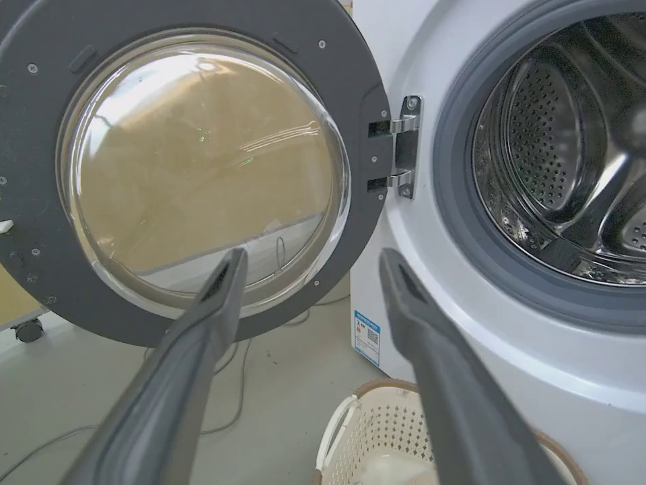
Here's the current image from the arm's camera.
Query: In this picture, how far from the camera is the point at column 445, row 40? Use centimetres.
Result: 38.3 centimetres.
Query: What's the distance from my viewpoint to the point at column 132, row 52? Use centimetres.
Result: 28.5 centimetres.
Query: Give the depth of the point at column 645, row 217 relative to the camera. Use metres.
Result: 0.591 metres.
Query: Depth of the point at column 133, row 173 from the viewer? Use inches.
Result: 12.4 inches.
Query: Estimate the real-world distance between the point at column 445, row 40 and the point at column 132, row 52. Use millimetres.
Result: 335 millimetres.
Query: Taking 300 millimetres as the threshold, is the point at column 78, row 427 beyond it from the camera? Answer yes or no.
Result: Yes.
